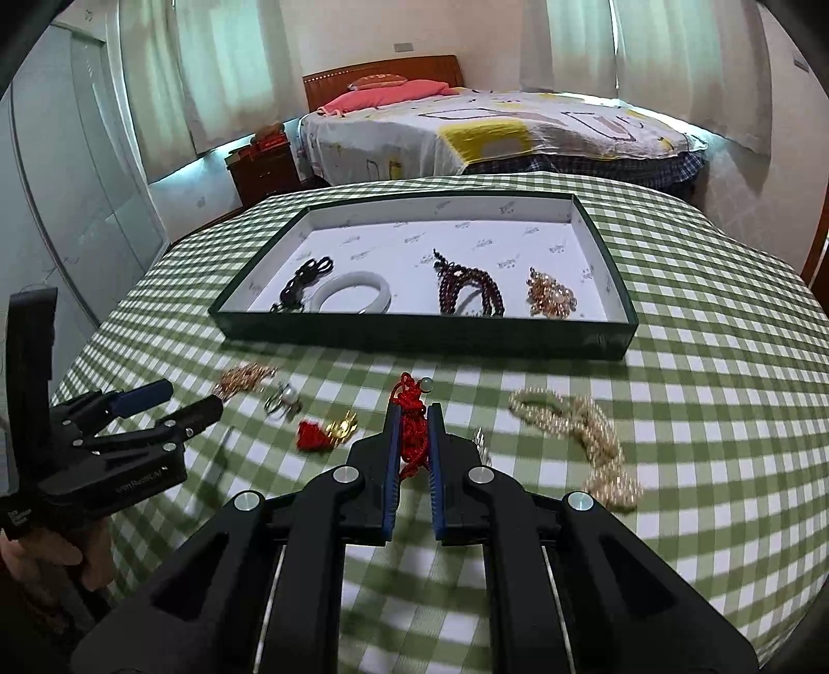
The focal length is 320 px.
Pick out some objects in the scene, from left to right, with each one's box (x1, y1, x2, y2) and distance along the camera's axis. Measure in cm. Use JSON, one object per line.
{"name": "silver ring", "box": [264, 381, 302, 416], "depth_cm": 19.2}
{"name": "black cord bracelet", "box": [270, 256, 334, 312], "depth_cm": 27.1}
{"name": "white bangle", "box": [307, 271, 391, 313], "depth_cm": 25.0}
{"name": "red pillow", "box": [318, 80, 457, 116], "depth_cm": 167.2}
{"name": "gold pendant", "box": [324, 410, 358, 446], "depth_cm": 17.6}
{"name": "red pillow", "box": [348, 74, 408, 91], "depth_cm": 169.7}
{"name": "pearl necklace", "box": [509, 387, 642, 510], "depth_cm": 12.5}

